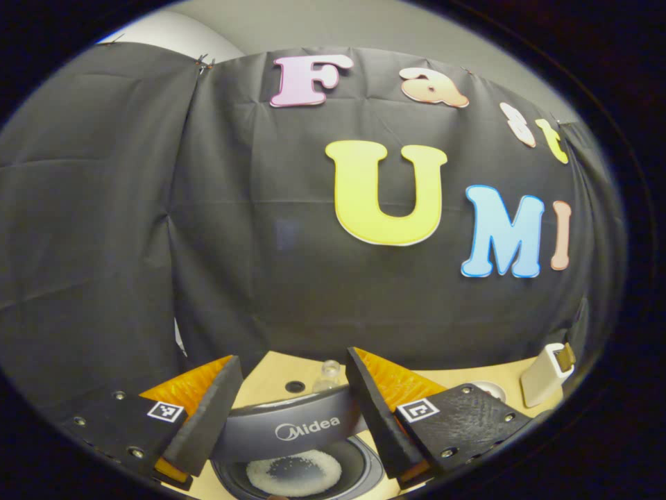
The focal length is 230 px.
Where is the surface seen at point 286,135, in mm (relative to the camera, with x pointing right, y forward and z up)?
(-132, 608, 417)

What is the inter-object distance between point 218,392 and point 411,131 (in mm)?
769

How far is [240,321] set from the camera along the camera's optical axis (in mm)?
683

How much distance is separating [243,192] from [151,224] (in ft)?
1.111

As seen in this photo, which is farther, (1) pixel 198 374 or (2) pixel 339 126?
(2) pixel 339 126

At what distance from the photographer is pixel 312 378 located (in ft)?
1.972

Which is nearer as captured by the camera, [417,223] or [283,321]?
[417,223]

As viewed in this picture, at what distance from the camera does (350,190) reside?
60.4 centimetres

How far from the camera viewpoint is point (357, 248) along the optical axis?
24.55 inches

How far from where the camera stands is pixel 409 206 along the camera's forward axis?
606 mm

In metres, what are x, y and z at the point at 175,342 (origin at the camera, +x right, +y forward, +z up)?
(-0.564, 0.596, -0.390)

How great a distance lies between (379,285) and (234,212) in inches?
19.92

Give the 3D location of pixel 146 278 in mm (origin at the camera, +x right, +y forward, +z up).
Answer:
(-582, 511, -99)

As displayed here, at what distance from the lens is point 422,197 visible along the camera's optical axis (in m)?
0.586

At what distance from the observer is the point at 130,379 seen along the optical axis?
0.365 metres

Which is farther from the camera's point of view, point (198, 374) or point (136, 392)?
point (136, 392)

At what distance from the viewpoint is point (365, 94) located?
56.7cm

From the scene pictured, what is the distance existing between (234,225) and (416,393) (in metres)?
0.669

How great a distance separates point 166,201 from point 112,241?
25.9 centimetres

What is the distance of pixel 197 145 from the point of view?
0.595 meters

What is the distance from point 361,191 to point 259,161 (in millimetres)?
332
